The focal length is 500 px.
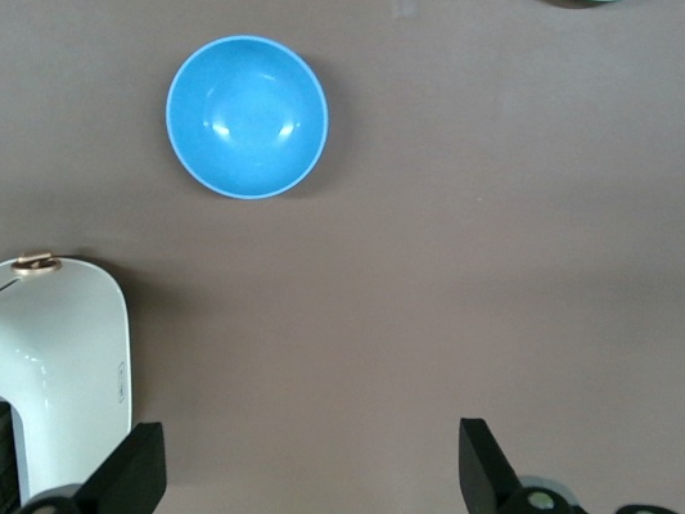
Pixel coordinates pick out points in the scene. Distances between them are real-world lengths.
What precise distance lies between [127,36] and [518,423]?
0.579 meters

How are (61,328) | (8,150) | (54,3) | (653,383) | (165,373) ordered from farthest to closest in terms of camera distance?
(653,383) → (165,373) → (8,150) → (54,3) → (61,328)

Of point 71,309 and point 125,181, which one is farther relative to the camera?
point 125,181

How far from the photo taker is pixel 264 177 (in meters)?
0.458

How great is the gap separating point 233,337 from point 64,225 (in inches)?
7.84

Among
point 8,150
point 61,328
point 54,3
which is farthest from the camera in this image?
point 8,150

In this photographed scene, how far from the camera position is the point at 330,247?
51.0 cm

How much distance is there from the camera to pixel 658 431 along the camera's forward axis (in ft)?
1.970

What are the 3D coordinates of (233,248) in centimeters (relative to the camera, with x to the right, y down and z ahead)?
(-11.0, -0.9, 50.4)

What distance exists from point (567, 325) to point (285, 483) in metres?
0.369

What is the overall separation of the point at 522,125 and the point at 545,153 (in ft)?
0.126

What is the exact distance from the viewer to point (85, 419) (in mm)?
415

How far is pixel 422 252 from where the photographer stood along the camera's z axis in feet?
1.696

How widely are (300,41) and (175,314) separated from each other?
0.298 metres

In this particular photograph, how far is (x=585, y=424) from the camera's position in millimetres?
591

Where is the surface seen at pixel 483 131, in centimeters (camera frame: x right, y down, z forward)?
(14.0, -12.4, 48.7)

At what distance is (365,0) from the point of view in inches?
17.60

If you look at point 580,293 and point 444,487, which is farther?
point 444,487

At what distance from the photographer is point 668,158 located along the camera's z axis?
0.507 metres

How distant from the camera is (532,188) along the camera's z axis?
506 millimetres

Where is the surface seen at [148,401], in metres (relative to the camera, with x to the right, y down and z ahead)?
(-0.210, 0.157, 0.544)

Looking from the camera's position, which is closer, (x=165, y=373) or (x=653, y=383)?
(x=165, y=373)

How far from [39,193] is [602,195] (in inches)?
22.17
